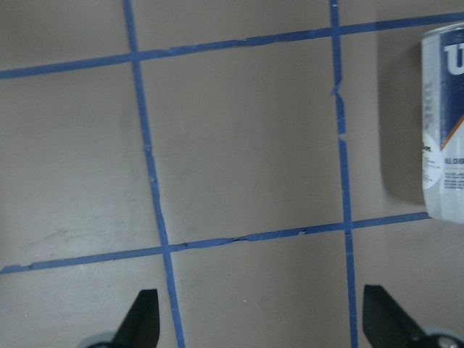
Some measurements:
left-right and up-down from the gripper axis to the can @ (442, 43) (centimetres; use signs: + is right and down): [+20, -18]
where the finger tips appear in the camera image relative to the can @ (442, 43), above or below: below
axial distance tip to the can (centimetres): 20
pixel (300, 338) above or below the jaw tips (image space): below
